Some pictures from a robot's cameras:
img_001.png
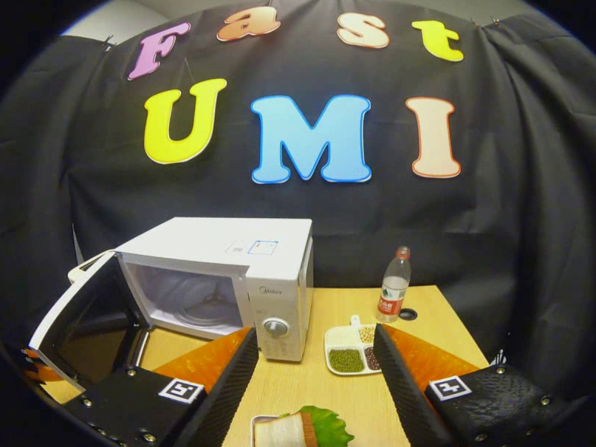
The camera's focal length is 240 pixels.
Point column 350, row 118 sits 60.6 cm from the camera.
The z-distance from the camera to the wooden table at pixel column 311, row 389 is 32.6 cm.
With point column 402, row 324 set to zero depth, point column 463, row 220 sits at 13.9 cm.
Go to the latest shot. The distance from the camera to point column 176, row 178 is 66.9 cm.
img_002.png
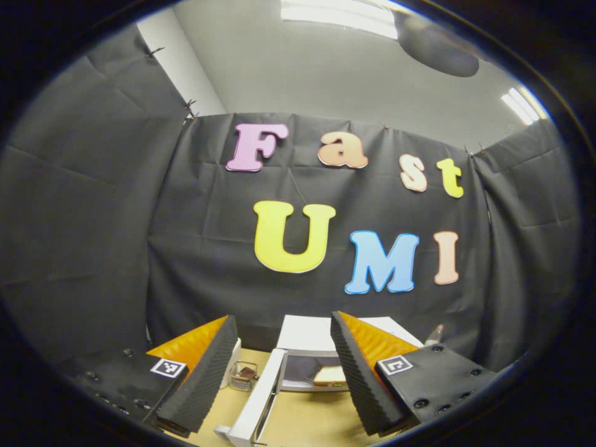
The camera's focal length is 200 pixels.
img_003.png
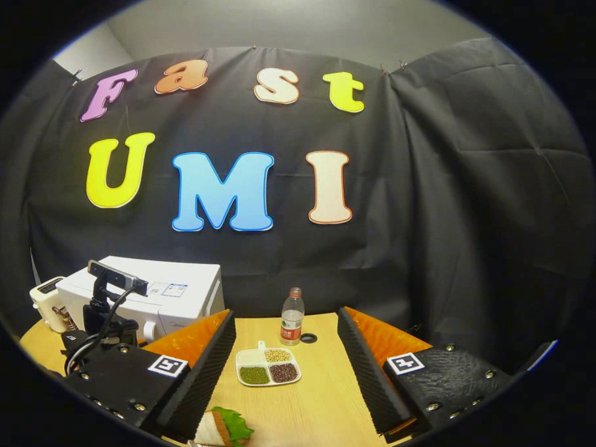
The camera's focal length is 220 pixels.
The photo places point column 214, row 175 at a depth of 63.1 cm.
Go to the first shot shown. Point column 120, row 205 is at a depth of 68.3 cm.
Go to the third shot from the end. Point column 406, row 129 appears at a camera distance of 59.3 cm.
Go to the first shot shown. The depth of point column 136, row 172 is 66.2 cm.
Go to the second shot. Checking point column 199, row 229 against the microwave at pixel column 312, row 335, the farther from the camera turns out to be point column 199, row 229.
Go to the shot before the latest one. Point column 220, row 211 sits 81.7 cm from the camera.
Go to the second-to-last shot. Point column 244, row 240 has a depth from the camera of 79.2 cm.
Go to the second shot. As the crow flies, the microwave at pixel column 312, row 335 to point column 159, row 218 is 83.2 cm.
